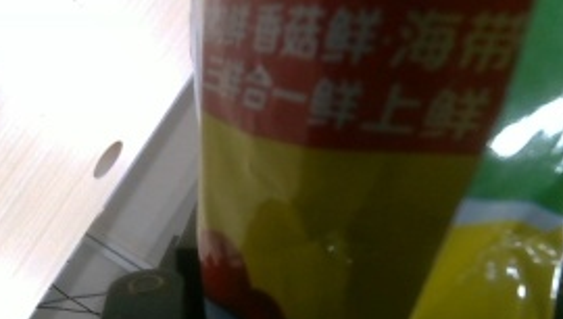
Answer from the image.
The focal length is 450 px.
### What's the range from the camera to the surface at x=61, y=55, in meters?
Around 0.321 m.

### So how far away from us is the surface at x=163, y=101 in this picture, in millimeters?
Around 598 mm.

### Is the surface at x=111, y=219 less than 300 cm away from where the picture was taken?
Yes.

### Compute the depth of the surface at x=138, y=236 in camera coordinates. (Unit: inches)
Around 69.9 in.

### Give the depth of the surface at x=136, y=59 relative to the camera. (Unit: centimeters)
Around 44.8 cm.

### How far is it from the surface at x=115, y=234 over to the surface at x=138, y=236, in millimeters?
Around 90 mm.

